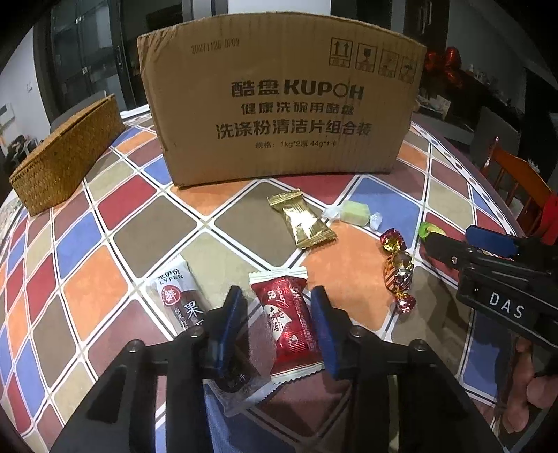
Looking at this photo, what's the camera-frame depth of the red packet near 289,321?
102 mm.
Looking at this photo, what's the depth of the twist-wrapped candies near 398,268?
120 mm.
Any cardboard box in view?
Yep.
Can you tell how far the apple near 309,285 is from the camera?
Not in frame.
